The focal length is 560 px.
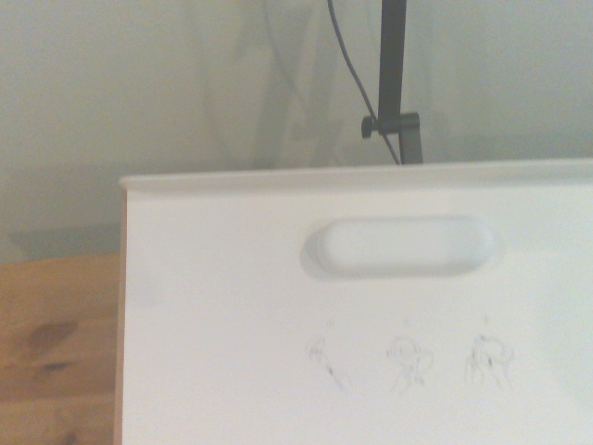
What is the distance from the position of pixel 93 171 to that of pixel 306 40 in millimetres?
442

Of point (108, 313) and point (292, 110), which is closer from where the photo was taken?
point (108, 313)

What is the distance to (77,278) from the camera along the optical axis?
60.6 cm

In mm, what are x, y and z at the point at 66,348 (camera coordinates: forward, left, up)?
(553, 223, -117)

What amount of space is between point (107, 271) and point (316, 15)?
1.663 ft

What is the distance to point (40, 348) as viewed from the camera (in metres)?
0.553

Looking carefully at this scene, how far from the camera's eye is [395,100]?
75.0 centimetres

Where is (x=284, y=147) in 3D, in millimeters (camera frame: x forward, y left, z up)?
(1034, 16, 150)

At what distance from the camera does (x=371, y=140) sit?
1.045m

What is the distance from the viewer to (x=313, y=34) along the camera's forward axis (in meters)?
0.884

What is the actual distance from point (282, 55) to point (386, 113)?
23.4cm

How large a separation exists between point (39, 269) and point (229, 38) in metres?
0.462

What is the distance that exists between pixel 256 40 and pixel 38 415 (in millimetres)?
618

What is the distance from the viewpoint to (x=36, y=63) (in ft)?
2.794

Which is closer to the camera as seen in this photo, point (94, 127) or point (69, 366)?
point (69, 366)

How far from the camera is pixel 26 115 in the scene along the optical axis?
910mm

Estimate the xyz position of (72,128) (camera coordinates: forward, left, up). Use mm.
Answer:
(940, 368, 168)

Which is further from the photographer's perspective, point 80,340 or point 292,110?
point 292,110

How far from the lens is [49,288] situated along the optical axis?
1.960 feet

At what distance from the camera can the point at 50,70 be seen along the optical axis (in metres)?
0.863

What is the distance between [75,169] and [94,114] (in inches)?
4.83
